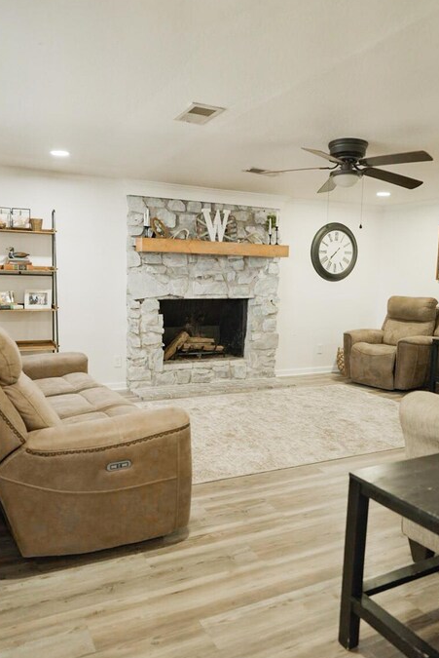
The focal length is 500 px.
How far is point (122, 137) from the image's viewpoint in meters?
3.94

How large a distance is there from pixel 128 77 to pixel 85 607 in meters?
2.61

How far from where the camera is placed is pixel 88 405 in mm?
3059

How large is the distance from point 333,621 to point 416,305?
518cm

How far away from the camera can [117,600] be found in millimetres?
1973

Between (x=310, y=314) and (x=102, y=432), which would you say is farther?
(x=310, y=314)

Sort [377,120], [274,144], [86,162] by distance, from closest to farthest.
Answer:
[377,120] → [274,144] → [86,162]

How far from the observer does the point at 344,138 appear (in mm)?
3813

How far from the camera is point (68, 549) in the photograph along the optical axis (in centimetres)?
218

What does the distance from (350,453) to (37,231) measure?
3531 mm

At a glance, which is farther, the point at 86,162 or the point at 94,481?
the point at 86,162

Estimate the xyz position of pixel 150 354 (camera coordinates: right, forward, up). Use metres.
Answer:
(-0.79, 5.76, -0.30)

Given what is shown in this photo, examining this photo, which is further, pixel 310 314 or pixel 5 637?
pixel 310 314

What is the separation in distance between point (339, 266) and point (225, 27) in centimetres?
500

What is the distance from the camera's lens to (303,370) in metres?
6.98

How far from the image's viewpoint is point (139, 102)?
124 inches

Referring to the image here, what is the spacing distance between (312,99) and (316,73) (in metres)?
0.39

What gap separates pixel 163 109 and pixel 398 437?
307 cm

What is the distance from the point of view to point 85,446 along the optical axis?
7.09ft

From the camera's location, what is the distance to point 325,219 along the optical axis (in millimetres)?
6815

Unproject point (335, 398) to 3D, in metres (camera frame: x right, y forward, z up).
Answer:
(1.28, 5.51, -0.77)

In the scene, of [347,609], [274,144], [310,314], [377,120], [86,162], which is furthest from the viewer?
[310,314]

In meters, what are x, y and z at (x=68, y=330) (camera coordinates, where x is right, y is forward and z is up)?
(-1.63, 5.43, -0.03)
